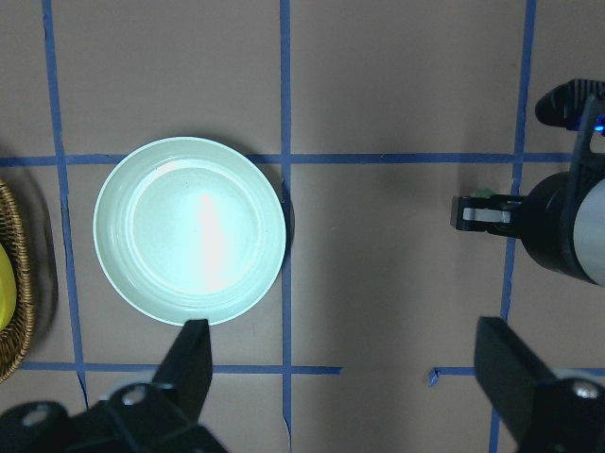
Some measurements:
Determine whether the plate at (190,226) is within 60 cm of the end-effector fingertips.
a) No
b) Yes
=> b
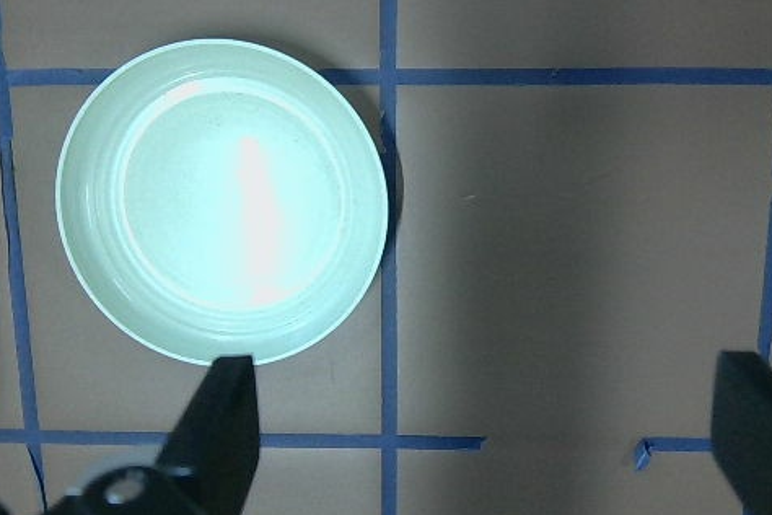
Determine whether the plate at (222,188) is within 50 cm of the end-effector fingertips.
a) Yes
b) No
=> a
